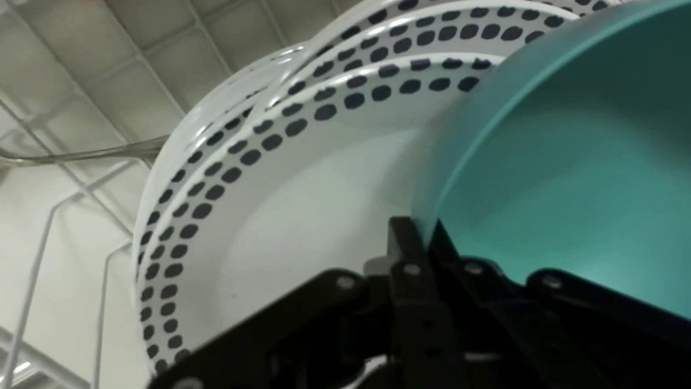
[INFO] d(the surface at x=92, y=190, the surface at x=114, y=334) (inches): 4.7
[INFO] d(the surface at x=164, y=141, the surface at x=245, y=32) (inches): 3.0
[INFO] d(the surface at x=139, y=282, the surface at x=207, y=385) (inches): 5.1
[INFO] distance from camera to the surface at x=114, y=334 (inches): 13.1
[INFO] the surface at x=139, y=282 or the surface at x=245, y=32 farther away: surface at x=245, y=32
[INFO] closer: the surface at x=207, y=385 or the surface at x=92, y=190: surface at x=207, y=385
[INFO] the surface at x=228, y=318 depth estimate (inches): 9.4
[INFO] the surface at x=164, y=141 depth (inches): 10.4
